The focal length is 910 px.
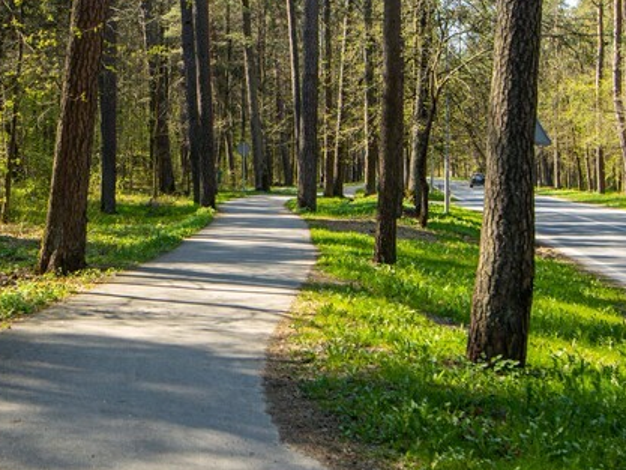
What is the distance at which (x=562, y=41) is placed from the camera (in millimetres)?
24800

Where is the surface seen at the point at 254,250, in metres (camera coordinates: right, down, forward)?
(-1.15, 0.27, 17.25)

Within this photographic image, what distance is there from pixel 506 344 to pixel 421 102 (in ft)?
56.1

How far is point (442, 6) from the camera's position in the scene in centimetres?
2395

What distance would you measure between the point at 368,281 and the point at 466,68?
12.6 meters

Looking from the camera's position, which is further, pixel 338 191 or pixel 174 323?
pixel 338 191

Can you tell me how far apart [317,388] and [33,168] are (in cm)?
2340

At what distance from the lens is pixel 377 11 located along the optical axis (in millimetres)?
36517

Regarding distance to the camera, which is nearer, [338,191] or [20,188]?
[20,188]

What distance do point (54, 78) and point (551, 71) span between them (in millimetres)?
53369

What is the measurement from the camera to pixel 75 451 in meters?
5.86

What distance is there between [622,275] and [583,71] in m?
45.1

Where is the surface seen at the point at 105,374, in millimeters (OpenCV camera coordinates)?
(-1776, 1204, 7691)

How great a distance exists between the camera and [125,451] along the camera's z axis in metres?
5.94

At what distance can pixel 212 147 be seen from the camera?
28603 millimetres

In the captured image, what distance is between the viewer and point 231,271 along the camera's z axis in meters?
14.4

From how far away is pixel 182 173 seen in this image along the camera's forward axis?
56.2m

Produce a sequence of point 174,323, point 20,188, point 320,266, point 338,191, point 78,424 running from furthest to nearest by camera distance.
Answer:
point 338,191 > point 20,188 > point 320,266 > point 174,323 > point 78,424

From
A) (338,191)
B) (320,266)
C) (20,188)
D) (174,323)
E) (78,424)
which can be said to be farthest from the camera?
(338,191)

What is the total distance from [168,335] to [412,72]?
693 inches

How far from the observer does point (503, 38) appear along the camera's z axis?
27.2 ft

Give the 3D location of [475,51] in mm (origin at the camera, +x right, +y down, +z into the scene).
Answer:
(3990, -4763, 24746)

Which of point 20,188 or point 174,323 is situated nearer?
point 174,323
